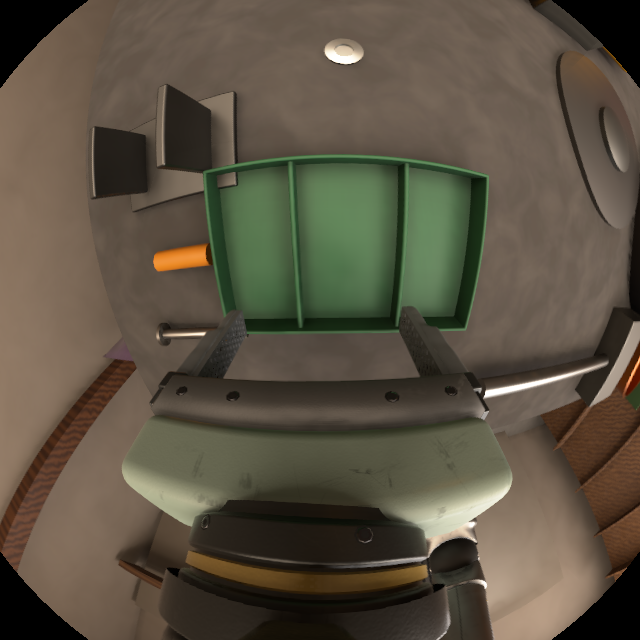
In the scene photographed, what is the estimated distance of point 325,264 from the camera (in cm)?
19.5

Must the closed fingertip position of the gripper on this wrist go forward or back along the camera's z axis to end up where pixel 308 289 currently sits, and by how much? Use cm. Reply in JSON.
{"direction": "forward", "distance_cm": 4.2}

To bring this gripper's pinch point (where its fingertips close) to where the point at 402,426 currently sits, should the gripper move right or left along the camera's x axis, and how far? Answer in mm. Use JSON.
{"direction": "right", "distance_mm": 22}

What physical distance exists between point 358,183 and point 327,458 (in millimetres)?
181

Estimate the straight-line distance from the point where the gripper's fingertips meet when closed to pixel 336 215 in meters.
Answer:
0.085

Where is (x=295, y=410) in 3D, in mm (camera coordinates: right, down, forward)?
(-7, 26, 66)

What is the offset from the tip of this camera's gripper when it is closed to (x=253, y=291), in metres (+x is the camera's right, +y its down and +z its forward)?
(-0.061, -0.026, 0.045)

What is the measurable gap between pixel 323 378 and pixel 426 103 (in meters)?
0.292

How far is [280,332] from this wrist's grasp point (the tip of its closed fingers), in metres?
0.051

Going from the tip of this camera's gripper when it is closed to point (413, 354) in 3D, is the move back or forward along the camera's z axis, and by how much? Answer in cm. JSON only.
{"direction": "back", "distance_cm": 3.2}

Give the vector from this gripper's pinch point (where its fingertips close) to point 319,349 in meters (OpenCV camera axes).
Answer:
(-0.002, 0.030, 0.077)

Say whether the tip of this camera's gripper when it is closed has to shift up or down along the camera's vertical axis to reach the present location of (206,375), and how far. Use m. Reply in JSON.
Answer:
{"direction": "down", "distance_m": 0.027}

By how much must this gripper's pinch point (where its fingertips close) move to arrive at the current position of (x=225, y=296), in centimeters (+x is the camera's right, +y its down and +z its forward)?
(-8.2, -2.0, 2.8)

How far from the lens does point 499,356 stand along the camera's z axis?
0.241 m

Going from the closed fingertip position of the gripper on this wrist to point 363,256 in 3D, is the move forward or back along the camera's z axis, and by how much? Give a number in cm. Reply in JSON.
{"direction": "forward", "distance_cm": 2.7}

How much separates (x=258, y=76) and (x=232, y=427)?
0.242 m

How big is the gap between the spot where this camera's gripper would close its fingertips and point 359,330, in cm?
4.7

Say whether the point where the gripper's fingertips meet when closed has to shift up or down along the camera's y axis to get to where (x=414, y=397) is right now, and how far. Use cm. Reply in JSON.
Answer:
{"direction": "down", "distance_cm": 2.4}

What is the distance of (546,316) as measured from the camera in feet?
0.693

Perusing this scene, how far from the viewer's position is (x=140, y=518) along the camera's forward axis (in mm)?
876
